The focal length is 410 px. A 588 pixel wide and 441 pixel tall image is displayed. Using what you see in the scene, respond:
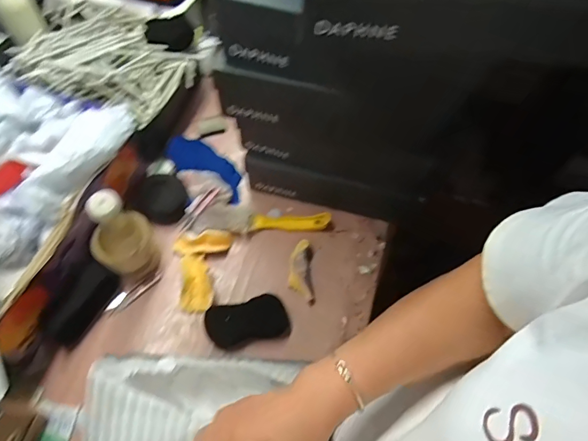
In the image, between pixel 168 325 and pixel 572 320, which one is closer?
pixel 572 320

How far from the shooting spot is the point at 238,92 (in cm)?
55.9

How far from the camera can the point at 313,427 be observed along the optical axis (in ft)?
1.105

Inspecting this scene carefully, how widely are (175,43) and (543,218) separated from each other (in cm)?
73.1

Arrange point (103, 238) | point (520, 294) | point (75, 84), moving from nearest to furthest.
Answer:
point (520, 294), point (103, 238), point (75, 84)

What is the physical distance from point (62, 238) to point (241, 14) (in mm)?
382

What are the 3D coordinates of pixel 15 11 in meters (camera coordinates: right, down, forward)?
(-0.528, -0.397, 0.747)

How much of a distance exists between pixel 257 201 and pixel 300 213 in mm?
82

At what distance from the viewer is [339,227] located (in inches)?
28.96

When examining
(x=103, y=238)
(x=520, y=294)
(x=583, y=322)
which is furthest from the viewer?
(x=103, y=238)

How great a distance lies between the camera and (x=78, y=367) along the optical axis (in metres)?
0.621

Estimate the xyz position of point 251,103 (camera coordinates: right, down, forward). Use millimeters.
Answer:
(-60, -163, 576)

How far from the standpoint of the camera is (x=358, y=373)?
36.1cm

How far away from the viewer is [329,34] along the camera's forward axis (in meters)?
0.399

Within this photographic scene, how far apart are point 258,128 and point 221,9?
192mm

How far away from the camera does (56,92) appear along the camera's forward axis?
2.213 ft

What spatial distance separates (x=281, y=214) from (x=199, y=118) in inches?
10.79

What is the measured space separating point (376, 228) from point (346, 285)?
4.79 inches

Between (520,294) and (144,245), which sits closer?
(520,294)

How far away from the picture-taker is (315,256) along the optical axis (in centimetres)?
71.0

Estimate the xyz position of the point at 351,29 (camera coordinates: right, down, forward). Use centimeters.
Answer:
(5.2, -17.8, 39.1)

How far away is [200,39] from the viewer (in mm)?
782

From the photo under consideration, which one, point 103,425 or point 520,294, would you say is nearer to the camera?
point 520,294
